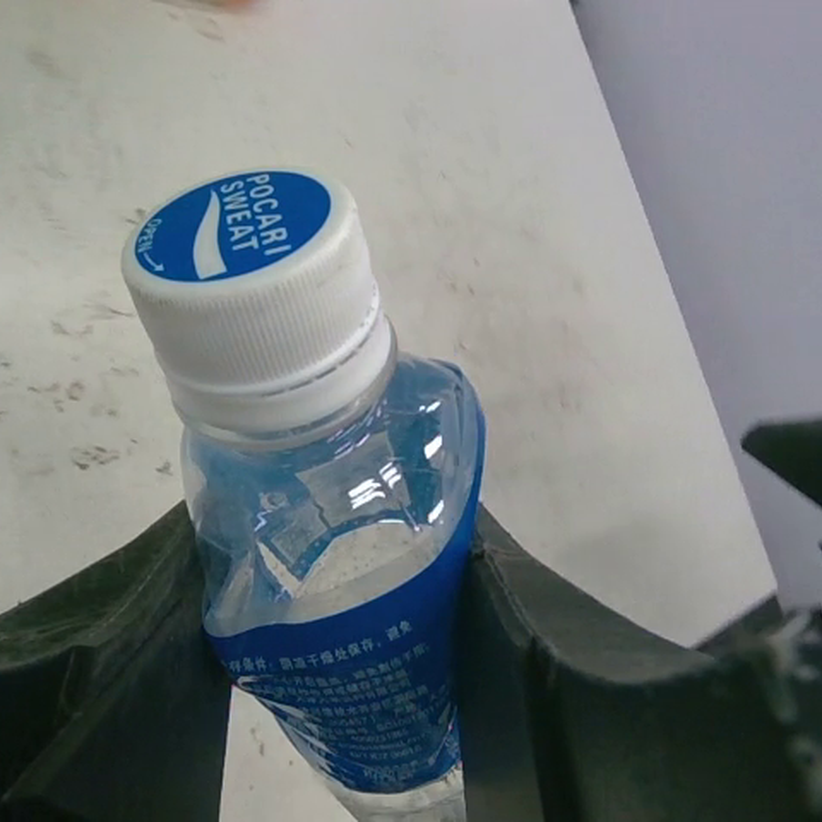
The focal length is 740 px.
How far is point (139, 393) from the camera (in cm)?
36.6
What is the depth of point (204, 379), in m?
0.088
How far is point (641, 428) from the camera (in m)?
0.656
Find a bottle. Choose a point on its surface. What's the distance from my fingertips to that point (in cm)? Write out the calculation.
Where the fingertips would meet: pixel (341, 504), depth ~ 14.9 cm
Bottle: pixel (333, 423), depth ~ 9.6 cm
Ahead = object depth - fingertip depth = 9.6 - 14.9 = -5.3 cm
Right of the fingertips ~ 0.1 cm
Down from the fingertips ~ -1.6 cm
Straight-line distance = sqrt(ahead**2 + right**2 + down**2) = sqrt((-5.3)**2 + 0.1**2 + (-1.6)**2) = 5.5 cm
